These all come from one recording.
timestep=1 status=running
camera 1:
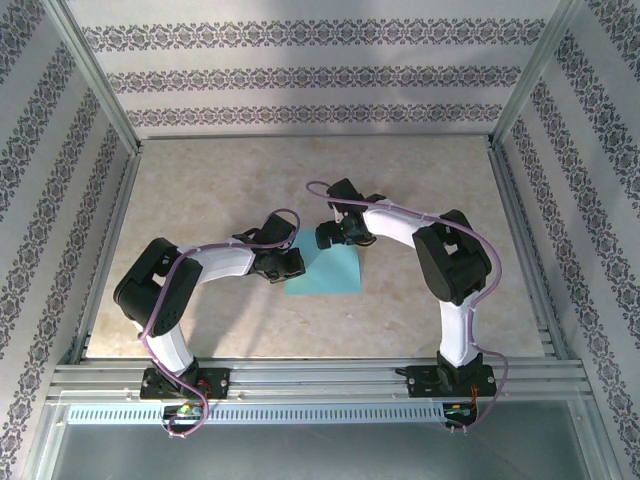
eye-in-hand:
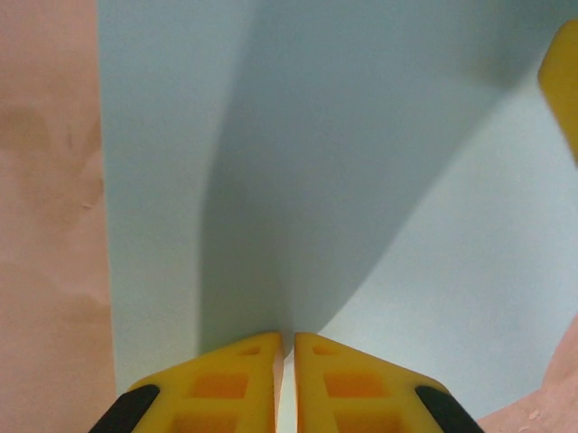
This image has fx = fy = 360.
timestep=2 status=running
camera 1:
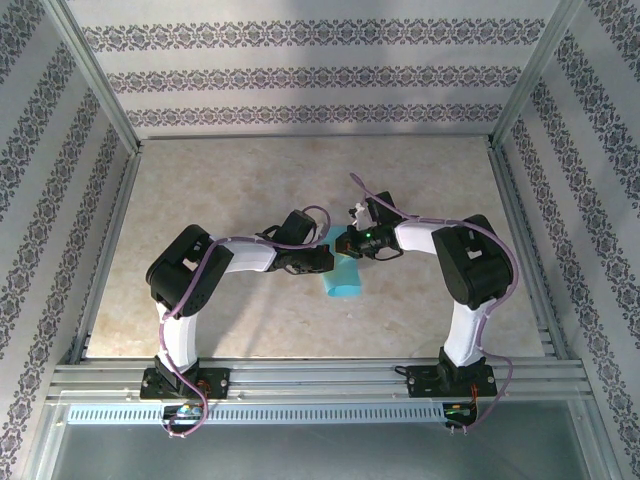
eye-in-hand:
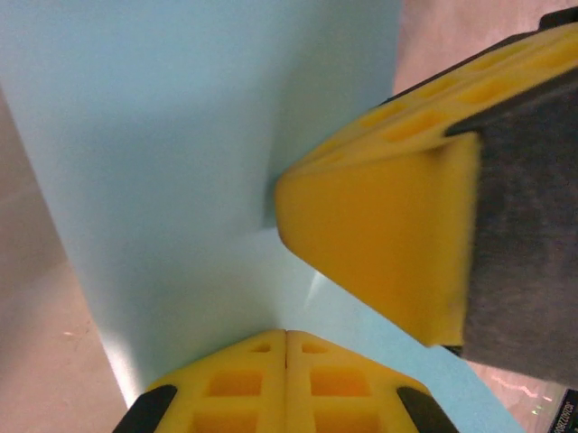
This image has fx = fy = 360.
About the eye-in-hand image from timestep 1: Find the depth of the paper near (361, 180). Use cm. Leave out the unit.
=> 9.1
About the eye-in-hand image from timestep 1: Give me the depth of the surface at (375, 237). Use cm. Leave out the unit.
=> 9.9
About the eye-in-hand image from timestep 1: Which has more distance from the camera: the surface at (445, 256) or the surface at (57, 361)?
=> surface at (445, 256)
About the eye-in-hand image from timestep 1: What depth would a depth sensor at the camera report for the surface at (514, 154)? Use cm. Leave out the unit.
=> 11.9
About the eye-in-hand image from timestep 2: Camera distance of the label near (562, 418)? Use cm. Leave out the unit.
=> 31.7
